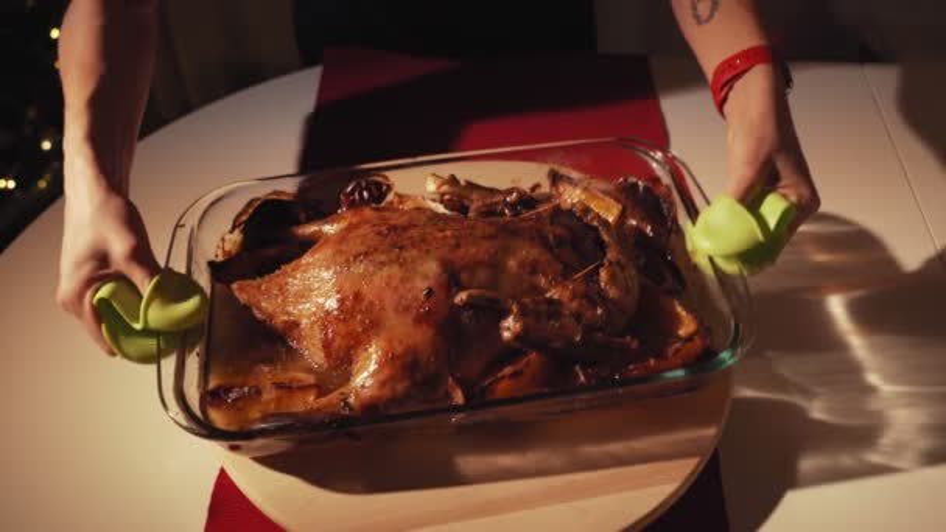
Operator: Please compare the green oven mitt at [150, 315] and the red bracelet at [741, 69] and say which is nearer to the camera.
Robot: green oven mitt
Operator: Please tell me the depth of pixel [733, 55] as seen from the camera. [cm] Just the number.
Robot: 85
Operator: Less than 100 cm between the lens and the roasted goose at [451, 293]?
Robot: yes
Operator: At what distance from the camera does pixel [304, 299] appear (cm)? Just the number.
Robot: 76
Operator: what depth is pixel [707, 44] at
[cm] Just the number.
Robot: 88
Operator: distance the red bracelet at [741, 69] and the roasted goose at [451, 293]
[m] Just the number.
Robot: 0.28
